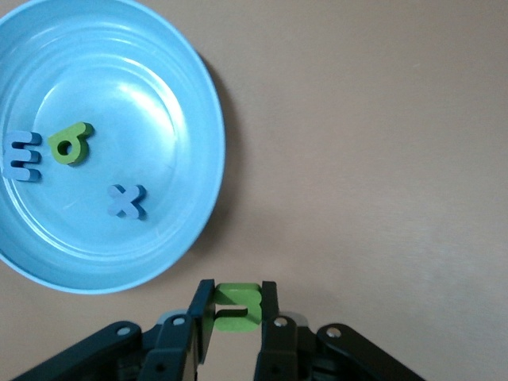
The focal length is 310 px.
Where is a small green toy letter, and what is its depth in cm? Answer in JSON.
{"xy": [67, 143], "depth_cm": 22.4}
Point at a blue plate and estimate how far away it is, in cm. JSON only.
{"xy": [105, 63], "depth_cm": 21.7}
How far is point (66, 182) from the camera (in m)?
0.229
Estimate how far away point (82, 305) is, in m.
0.240
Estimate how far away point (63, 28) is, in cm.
21.1
